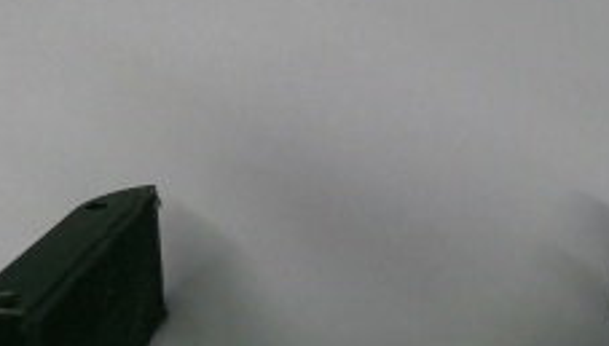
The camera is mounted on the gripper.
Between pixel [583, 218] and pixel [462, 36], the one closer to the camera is pixel [583, 218].
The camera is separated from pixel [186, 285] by 10.5 cm.
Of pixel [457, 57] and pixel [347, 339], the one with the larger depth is pixel [457, 57].
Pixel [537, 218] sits 10.8 cm from the camera.
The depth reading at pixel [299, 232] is 10.9 cm.
